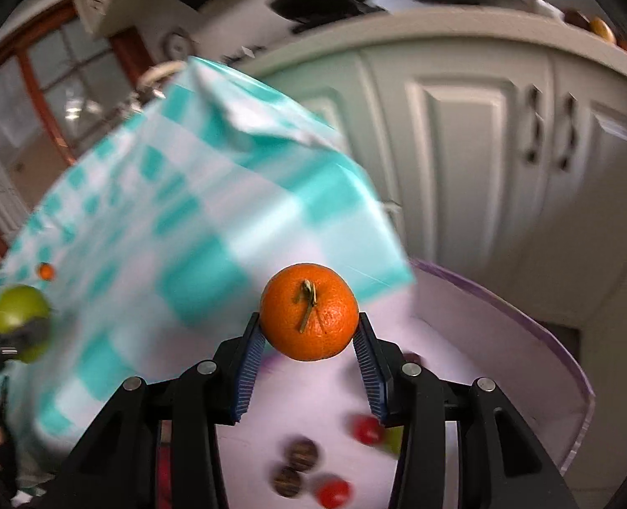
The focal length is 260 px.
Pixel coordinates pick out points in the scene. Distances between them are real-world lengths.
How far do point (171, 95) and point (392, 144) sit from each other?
1.285ft

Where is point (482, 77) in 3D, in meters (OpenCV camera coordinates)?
(0.242, -0.253, 0.239)

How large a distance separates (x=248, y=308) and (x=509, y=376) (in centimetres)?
28.1

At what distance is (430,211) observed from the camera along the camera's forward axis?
0.477 m

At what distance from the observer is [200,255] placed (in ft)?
0.542

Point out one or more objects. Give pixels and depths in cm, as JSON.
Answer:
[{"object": "white tray", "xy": [494, 338], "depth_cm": 20.5}]

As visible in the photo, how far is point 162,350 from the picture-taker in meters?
0.150

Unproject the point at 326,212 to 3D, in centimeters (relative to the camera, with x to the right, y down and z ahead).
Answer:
(1.0, -3.1, 18.7)

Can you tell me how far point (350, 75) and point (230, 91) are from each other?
0.208m

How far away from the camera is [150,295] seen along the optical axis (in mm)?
154

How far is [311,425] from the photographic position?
0.855ft

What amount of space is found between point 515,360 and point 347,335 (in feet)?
0.727

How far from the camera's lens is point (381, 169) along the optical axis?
18.42 inches

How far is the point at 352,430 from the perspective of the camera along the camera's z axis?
243mm

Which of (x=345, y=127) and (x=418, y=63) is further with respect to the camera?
(x=345, y=127)

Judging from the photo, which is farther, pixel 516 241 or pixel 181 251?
pixel 516 241

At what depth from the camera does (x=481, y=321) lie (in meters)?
0.214

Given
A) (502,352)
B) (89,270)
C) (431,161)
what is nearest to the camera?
(502,352)
